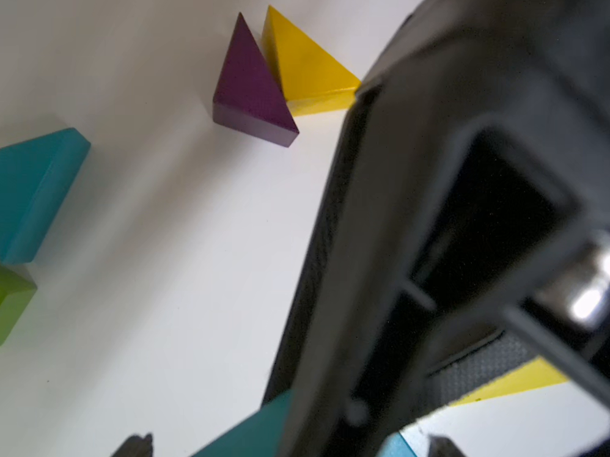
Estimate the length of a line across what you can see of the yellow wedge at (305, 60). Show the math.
Actual size ≈ 2.7 cm
Edge pixels: (281, 89), (319, 45)
Size in the image = √((319 − 281)² + (89 − 45)²) = 58 px
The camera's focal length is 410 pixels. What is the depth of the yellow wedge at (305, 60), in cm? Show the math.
Distance = focal length × actual size / size in the image = 410 × 2.7 / 58 = 19.1 cm
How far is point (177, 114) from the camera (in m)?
0.21
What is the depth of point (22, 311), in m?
0.18
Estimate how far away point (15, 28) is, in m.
0.19
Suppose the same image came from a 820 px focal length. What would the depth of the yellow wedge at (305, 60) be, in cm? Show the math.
Distance = focal length × actual size / size in the image = 820 × 2.7 / 58 = 38.2 cm
